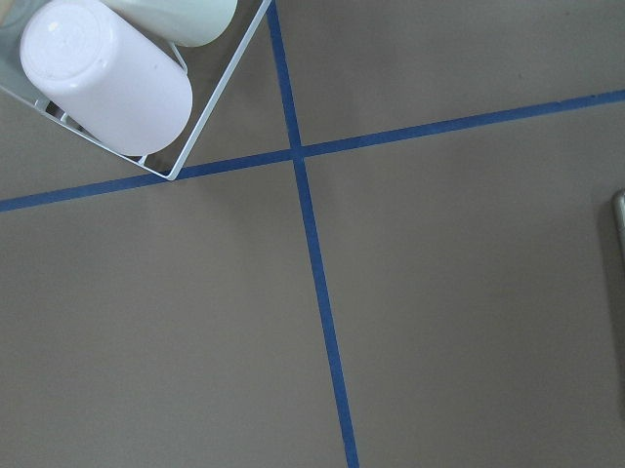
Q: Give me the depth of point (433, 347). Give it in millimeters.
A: Roughly 390 mm.
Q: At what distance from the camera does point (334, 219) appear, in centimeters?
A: 39.6 cm.
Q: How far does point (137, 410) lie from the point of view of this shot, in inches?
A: 15.4 in or so.
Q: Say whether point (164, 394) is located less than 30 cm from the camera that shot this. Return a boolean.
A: False
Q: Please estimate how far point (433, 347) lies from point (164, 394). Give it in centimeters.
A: Somewhere around 23.4 cm.
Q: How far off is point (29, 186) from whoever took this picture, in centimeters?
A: Estimated at 40.1 cm.
